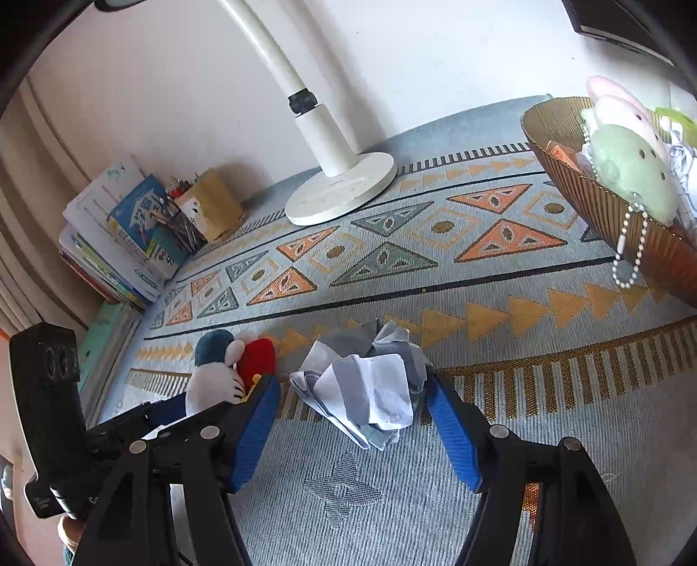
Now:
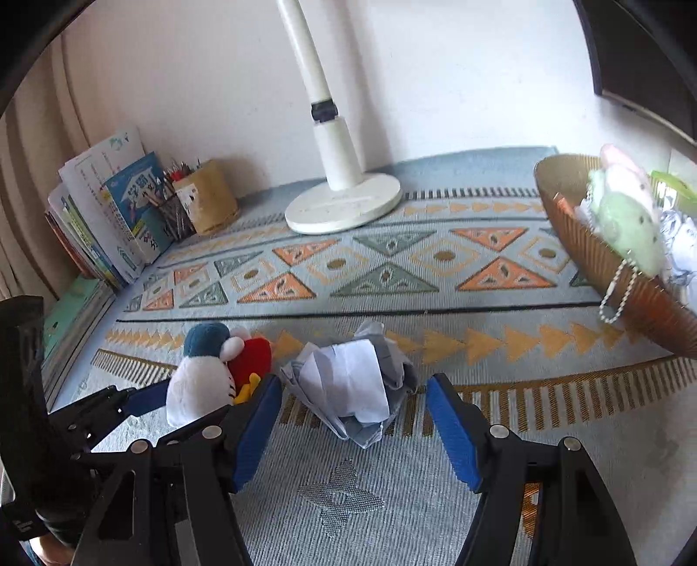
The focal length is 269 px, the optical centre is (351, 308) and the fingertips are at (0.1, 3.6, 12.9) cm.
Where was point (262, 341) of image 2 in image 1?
[266, 341]
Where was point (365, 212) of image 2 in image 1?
[360, 194]
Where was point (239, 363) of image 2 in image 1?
[245, 365]
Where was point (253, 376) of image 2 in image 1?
[256, 377]
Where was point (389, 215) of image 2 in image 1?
[386, 192]
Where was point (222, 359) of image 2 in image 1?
[227, 363]
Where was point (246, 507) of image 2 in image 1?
[258, 502]
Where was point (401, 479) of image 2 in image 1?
[400, 471]
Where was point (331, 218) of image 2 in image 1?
[328, 206]
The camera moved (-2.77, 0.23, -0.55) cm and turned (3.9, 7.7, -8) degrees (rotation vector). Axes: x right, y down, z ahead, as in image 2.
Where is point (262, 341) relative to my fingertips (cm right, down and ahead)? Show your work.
Match in image 1: (266, 341)
Lens distortion: small
Without the rotation = (266, 341) rotated by (-3.9, -7.7, 8) degrees = (218, 346)
Shift in x = 218 - 262 = -44 px
Pixels from centre = 218 - 351 = -133 px
Depth = (focal length * move right - pixels from centre * move ahead) / shift = (269 * (-2.77) - (-133) * (-0.55)) / (-44) = (-745.13 - 73.15) / (-44) = -818.28 / (-44) = 18.6 cm
Right of the camera ~ -6.4 cm
Down from the camera ~ 2.4 cm
From the fingertips = (right, down, depth) - fingertips = (-6.4, 2.4, 18.6) - (0.1, 3.6, 12.9) = (-6.5, -1.2, 5.7) cm
Between the fingers? no
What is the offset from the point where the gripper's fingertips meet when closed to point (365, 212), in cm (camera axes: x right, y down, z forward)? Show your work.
Match in image 1: (360, 194)
Lens distortion: small
Without the rotation = (360, 194) rotated by (-3.9, -7.7, 8) degrees = (338, 215)
Shift in x = 338 - 365 = -27 px
Pixels from centre = 338 - 351 = -13 px
Depth = (focal length * move right - pixels from centre * move ahead) / shift = (269 * (-2.77) - (-13) * (-0.55)) / (-27) = (-745.13 - 7.15) / (-27) = -752.28 / (-27) = 27.9 cm
Right of the camera ~ 1.6 cm
Down from the camera ~ -10.4 cm
From the fingertips = (right, down, depth) - fingertips = (1.6, -10.4, 27.9) - (0.1, 3.6, 12.9) = (1.5, -14.0, 15.0) cm
Between the fingers? no
